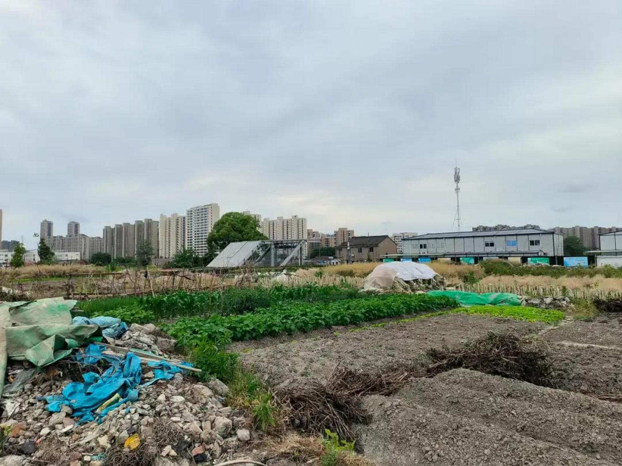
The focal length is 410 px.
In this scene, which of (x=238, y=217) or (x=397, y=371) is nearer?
(x=397, y=371)

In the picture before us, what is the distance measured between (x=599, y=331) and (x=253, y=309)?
8.53m

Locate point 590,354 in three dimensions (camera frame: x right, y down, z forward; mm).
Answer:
(4739, 2063, 6898)

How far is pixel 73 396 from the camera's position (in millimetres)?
4148

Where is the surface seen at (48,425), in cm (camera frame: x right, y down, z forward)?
(-243, 179, 376)

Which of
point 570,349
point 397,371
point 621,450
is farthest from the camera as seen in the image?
point 570,349

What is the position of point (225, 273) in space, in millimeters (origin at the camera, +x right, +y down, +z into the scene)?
(-4170, 1953, 19703)

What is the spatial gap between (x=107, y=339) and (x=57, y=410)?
1.65m

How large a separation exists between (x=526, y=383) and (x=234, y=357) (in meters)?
3.60

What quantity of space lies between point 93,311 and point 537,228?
49.7 m

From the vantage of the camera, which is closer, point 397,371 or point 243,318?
point 397,371

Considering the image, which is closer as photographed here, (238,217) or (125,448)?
(125,448)

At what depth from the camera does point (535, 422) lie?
3.73 meters

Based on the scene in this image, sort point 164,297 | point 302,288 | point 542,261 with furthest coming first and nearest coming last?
point 542,261
point 302,288
point 164,297

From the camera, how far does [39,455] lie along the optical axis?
337cm

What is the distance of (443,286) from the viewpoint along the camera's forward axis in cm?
1998

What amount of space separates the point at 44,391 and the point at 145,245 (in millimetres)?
48550

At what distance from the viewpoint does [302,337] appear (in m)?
8.72

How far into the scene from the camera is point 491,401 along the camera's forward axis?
4215 millimetres

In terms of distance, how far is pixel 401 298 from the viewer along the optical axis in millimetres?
13273

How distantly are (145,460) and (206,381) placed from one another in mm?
1618

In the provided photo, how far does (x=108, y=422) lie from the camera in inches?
145

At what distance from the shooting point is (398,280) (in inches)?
730
